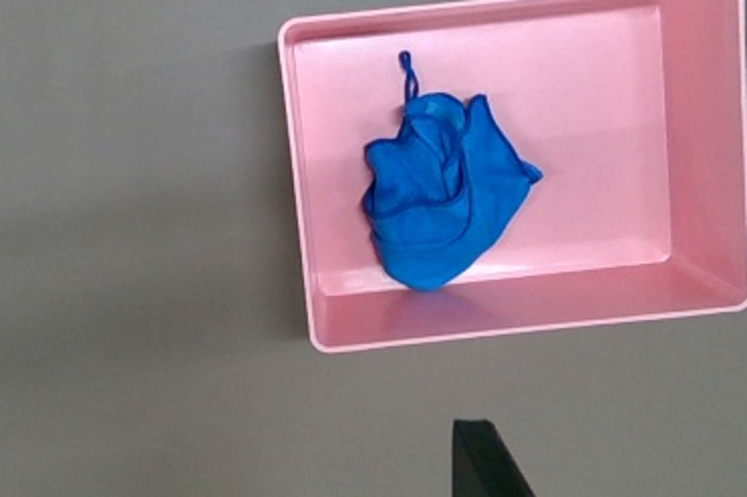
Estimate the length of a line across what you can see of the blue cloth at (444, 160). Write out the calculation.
Real size ≈ 15.8 cm
Opposite edges: (385, 266), (482, 95)
Size in the image = √((482 - 385)² + (266 - 95)²) = 197 px
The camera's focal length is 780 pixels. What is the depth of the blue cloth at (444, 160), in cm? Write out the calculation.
Distance = focal length × real size / size in the image = 780 × 15.8 / 197 = 62.6 cm
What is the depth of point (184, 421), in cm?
68.0
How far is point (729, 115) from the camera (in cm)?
55.3
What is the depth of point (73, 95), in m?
0.643
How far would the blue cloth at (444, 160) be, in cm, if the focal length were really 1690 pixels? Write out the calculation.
Distance = focal length × real size / size in the image = 1690 × 15.8 / 197 = 135.5 cm
